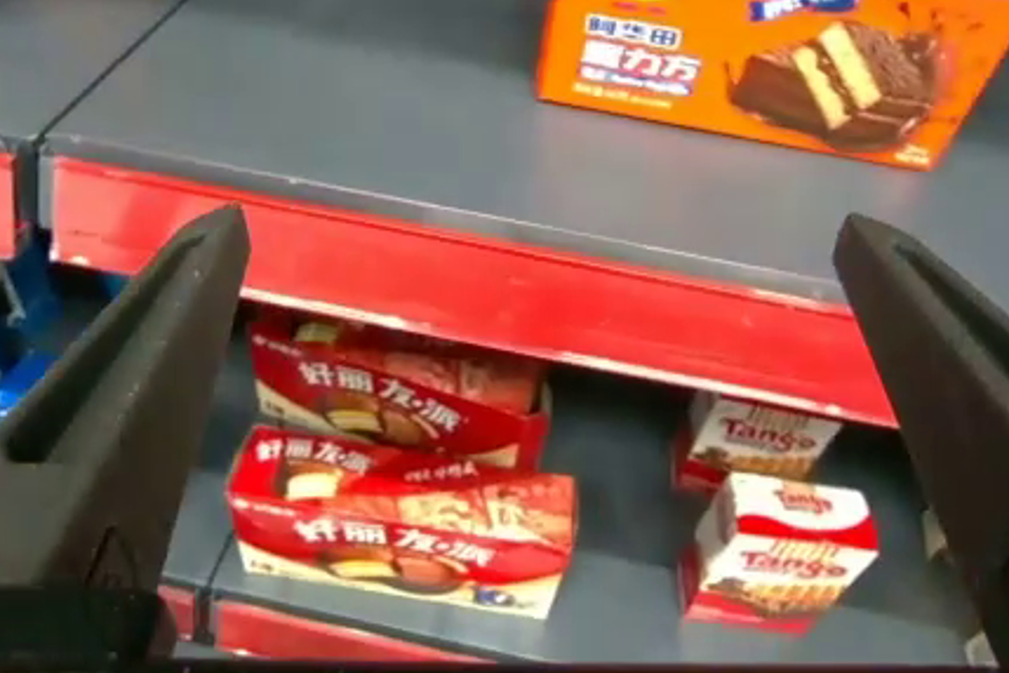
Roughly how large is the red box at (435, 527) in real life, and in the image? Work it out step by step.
Actual size: about 23.2 cm
Endpoints: (227, 494), (571, 549)
Apparent size = sqrt((571 - 227)^2 + (549 - 494)^2) = 348 px
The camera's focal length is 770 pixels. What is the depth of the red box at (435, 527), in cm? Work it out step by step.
Depth = focal length * actual size / apparent size = 770 * 23.2 / 348 = 51.3 cm
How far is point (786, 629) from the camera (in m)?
0.592
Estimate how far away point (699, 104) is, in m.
0.324
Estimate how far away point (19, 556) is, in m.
0.066
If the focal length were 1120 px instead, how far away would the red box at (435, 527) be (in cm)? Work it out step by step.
Depth = focal length * actual size / apparent size = 1120 * 23.2 / 348 = 74.7 cm
